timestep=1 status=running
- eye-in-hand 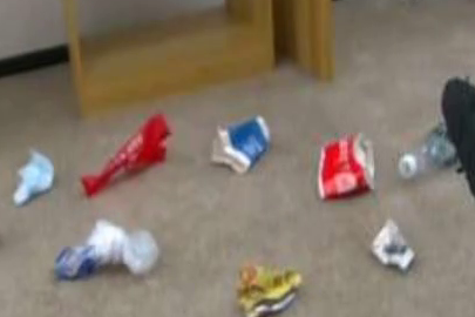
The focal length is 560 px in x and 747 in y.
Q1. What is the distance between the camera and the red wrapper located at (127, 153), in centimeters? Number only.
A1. 123.3

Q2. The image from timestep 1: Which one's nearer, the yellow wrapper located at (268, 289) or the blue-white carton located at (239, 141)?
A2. yellow wrapper

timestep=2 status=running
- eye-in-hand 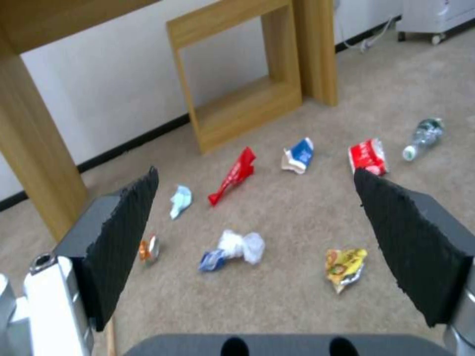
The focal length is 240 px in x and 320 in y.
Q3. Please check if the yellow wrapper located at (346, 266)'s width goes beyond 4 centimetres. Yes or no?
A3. yes

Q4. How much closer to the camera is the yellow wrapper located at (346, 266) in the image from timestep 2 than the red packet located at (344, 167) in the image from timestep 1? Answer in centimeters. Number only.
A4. 56.1

